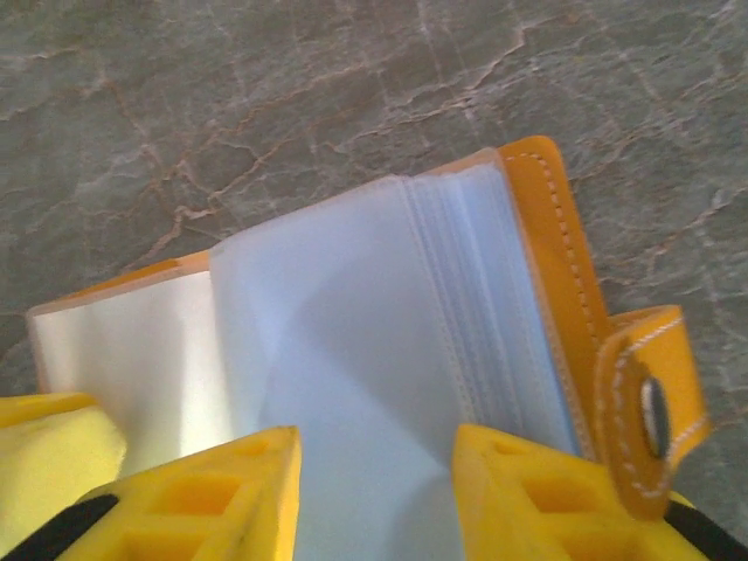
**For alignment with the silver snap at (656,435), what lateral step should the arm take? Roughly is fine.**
Right: 4 cm

